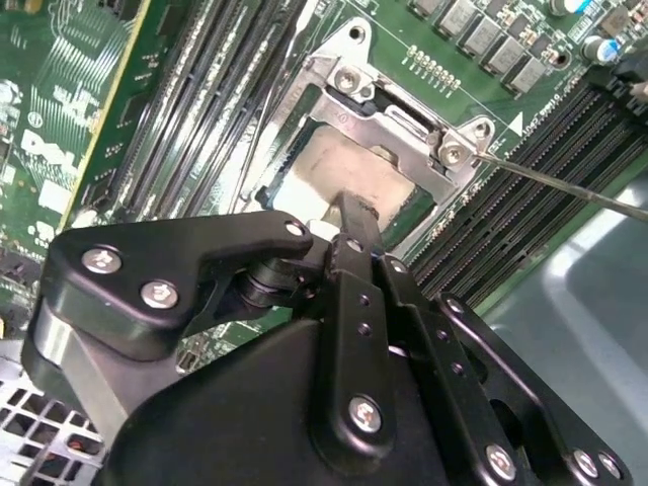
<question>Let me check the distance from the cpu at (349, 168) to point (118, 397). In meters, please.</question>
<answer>Roughly 0.106 meters.</answer>
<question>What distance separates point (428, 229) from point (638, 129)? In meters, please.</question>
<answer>Roughly 0.081 meters.</answer>
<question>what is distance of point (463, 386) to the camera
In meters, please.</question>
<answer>Roughly 0.082 meters.</answer>
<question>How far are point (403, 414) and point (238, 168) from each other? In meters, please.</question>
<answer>Roughly 0.109 meters.</answer>
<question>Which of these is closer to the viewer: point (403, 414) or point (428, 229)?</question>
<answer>Point (403, 414).</answer>
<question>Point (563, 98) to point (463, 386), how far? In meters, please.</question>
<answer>Roughly 0.114 meters.</answer>
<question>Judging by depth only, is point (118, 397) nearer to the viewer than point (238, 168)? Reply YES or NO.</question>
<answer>YES.</answer>
